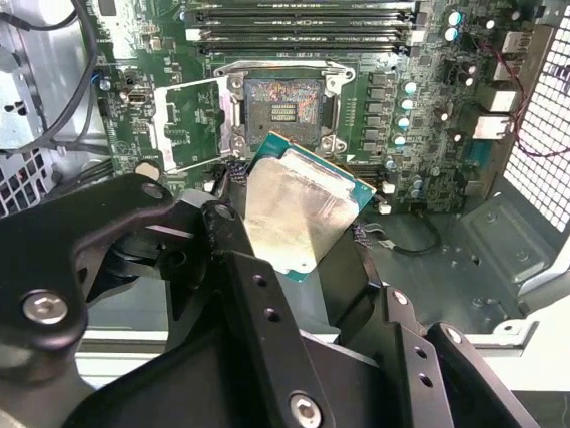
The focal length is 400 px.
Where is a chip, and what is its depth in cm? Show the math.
Pixel: (297, 216)
Opposite edges: (248, 182), (338, 237)
Apparent span = √((338 − 248)² + (237 − 182)²) = 105 px
Physical span ≈ 3.9 cm
Depth = focal length × physical span ÷ apparent span = 400 × 3.9 ÷ 105 = 14.9 cm
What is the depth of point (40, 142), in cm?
25.2
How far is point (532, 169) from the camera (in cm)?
26.1
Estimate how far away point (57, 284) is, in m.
0.067
